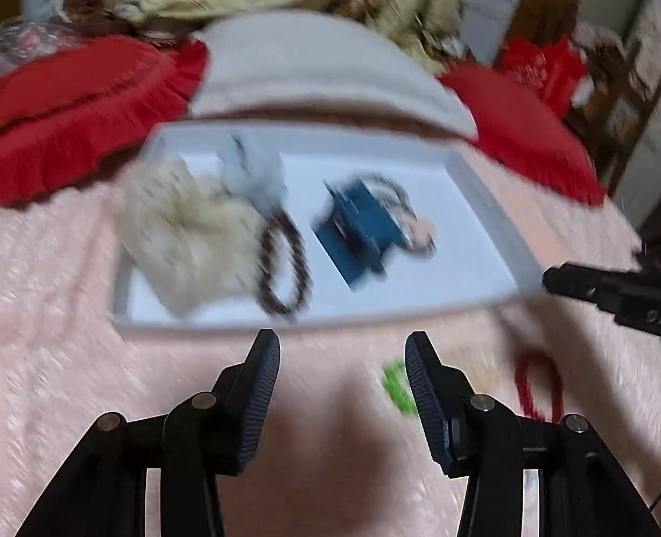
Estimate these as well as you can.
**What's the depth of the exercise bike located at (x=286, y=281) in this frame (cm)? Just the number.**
no exercise bike in view

**Camera-to-white tray located at (x=485, y=211) range (cm)? Just the number.**
32.8

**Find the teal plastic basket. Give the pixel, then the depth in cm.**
not found

